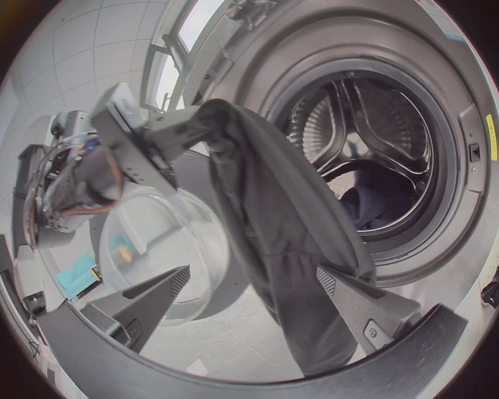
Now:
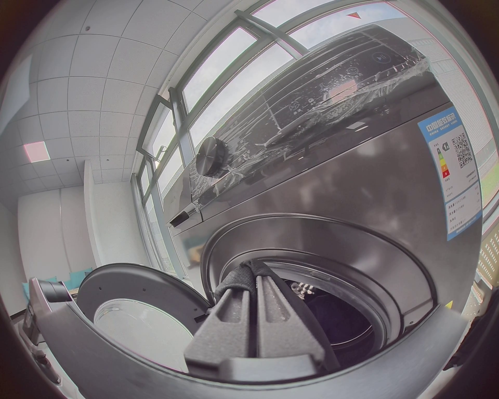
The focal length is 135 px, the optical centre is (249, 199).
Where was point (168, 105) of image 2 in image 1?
[165, 52]
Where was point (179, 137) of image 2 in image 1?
[184, 77]
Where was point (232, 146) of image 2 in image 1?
out of view
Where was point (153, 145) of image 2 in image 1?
[156, 97]
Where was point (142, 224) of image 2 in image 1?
hidden
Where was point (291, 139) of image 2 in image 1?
out of view
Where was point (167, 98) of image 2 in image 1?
[162, 45]
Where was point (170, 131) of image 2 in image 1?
[172, 76]
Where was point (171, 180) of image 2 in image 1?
hidden
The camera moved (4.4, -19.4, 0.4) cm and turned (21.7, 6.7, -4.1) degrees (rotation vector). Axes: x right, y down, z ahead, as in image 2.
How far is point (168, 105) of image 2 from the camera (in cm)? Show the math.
In image 1: (165, 52)
Lens distortion: too large to triangulate
Estimated depth ≈ 153.8 cm
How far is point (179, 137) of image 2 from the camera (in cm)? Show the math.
In image 1: (184, 77)
Lens distortion: too large to triangulate
Estimated depth ≈ 143.5 cm
